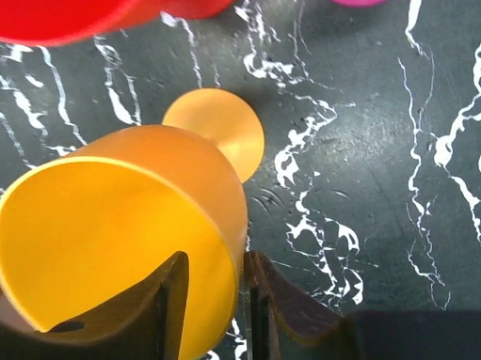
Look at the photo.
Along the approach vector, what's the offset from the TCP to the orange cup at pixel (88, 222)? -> approximately 0.7 inches
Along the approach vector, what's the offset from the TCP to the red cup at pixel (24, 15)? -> approximately 1.0 inches
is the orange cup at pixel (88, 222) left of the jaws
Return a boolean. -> true
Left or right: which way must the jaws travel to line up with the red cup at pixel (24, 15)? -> left
